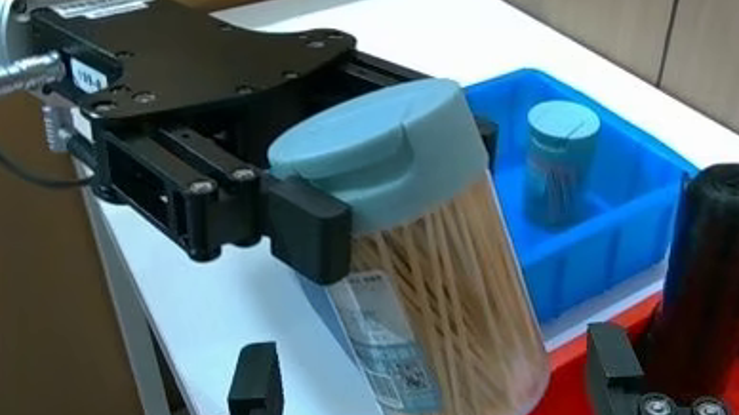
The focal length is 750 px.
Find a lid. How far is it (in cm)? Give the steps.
Position in the image: (395, 149)
Endpoints: (314, 185), (474, 125)
Size in the image = sqrt((474 - 314)^2 + (185 - 125)^2) = 171 px
Physical size: about 3.8 cm
Distance from the camera = focal length * physical size / size in the image = 750 * 3.8 / 171 = 16.7 cm
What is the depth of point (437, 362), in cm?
17.2
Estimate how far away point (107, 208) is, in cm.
54.8
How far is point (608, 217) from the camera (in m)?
0.447
